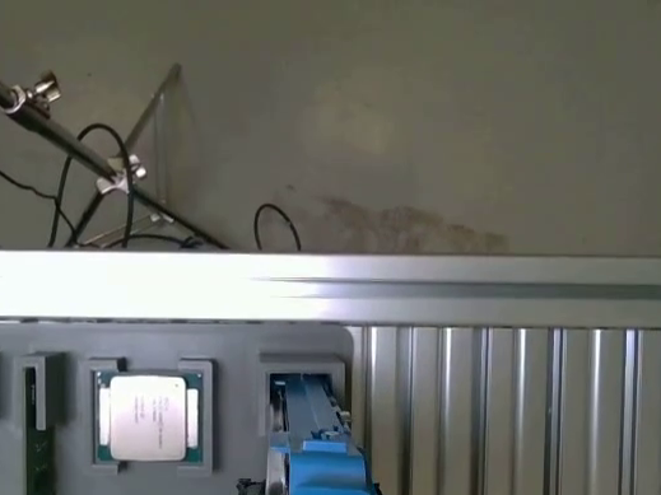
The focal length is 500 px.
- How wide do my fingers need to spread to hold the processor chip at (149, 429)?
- approx. 1.5 inches
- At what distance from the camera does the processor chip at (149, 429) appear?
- approx. 9.7 inches
